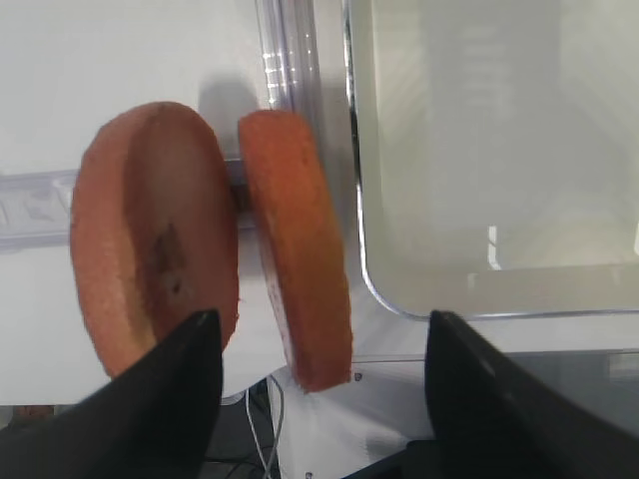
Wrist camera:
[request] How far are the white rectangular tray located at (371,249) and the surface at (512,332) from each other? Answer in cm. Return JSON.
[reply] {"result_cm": 8.1}
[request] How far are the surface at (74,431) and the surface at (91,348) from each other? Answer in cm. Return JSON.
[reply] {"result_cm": 20.6}
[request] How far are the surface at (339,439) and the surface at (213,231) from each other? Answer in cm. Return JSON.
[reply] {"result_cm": 44.8}
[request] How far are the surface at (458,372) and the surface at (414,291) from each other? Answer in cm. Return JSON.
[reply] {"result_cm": 12.2}
